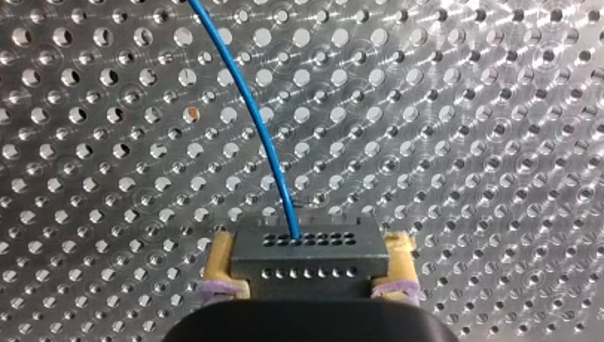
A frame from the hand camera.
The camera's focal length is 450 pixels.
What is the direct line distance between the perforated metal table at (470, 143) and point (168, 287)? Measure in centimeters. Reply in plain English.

The perforated metal table at (470, 143) and point (168, 287) sit about 20 cm from each other.

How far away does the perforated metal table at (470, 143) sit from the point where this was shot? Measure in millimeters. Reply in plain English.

The depth of the perforated metal table at (470, 143) is 252 mm.

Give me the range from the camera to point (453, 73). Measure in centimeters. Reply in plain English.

The distance between the lens and point (453, 73) is 24 cm.

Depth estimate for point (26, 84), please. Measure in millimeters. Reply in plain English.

From the viewpoint of this photo, point (26, 84) is 233 mm away.

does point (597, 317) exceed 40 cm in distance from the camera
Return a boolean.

False

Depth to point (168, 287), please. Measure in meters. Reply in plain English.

In camera coordinates, point (168, 287) has a depth of 0.28 m.

